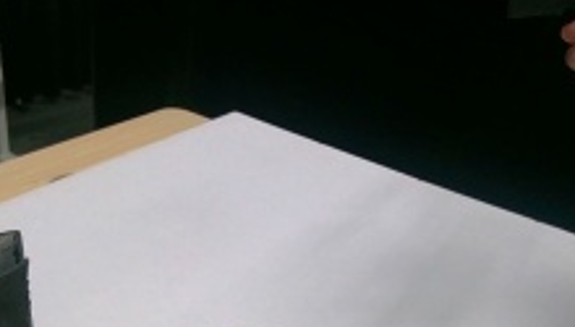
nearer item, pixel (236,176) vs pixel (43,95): pixel (236,176)
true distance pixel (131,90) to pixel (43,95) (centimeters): 110.4
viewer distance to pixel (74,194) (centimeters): 49.4
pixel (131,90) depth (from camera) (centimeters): 164.8
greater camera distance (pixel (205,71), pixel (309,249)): pixel (205,71)
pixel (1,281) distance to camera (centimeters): 7.7
